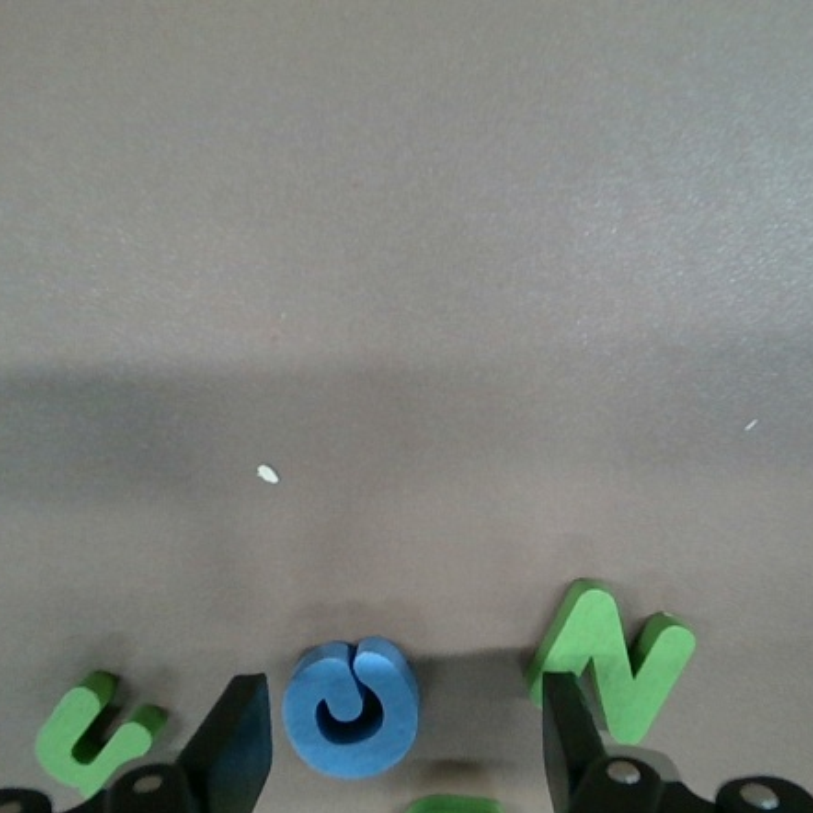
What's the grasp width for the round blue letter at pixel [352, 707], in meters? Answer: 0.031 m
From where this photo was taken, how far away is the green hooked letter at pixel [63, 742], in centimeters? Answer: 16.4 cm
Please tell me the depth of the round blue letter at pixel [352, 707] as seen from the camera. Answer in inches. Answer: 6.3 in
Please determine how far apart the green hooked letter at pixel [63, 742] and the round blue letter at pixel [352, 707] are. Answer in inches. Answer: 2.7 in
